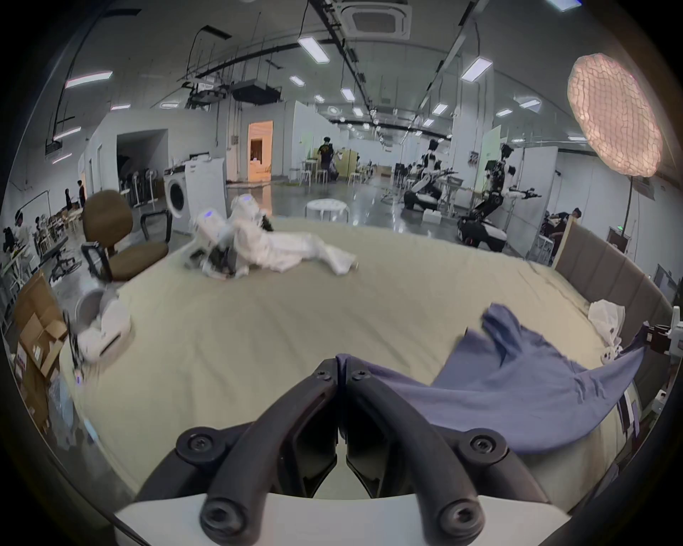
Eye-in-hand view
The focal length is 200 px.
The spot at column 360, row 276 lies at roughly 580 mm from the camera.
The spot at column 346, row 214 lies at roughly 1583 mm from the camera.
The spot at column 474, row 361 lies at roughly 324 mm from the camera.
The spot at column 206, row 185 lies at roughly 1794 mm from the camera.
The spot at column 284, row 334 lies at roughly 369 mm from the camera.
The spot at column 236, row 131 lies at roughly 5182 mm from the camera.
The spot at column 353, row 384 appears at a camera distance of 81 mm.
